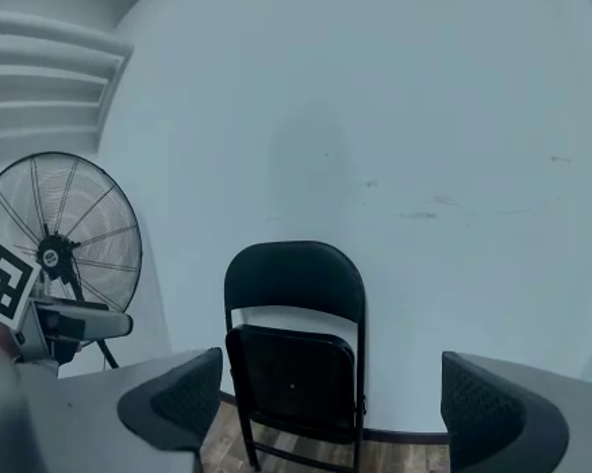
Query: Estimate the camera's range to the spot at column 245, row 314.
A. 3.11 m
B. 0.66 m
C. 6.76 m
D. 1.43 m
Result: B.
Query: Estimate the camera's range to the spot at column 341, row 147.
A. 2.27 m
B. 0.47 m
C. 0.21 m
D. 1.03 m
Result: B.
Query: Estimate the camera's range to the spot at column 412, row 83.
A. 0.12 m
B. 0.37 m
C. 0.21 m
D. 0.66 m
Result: B.
